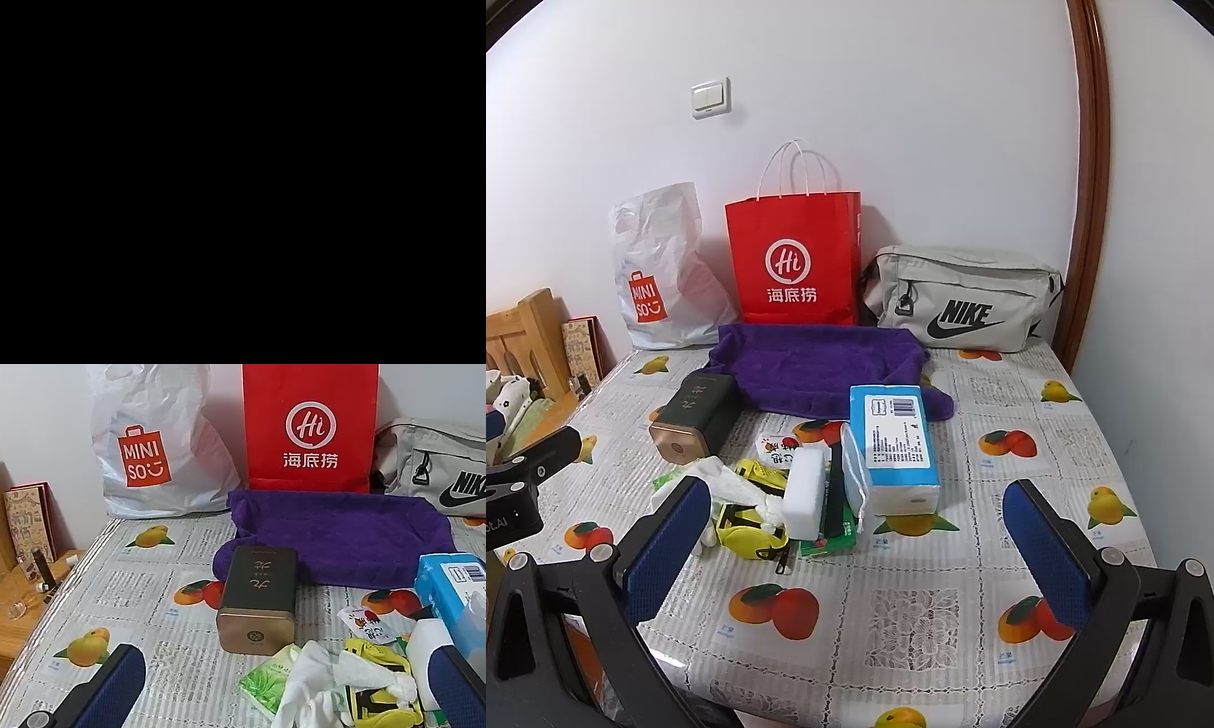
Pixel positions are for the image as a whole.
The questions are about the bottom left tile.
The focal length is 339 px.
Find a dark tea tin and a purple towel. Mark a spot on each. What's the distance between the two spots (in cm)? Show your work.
Dark tea tin: pixel (259, 598), depth ≈ 34.6 cm
Purple towel: pixel (338, 535), depth ≈ 54.9 cm
Offset in the image plane ≈ 13.4 cm
Depth offset = 54.9 - 34.6 = 20.3 cm
Total distance = √(offset in the image plane² + depth offset²) = √(13.4² + 20.3²) = 24.3 cm
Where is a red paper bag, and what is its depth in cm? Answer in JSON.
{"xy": [310, 422], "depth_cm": 54.7}
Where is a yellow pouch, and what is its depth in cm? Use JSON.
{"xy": [384, 700], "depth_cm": 28.6}
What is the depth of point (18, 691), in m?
0.278
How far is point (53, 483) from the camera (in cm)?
71.1
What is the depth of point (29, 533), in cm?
72.1
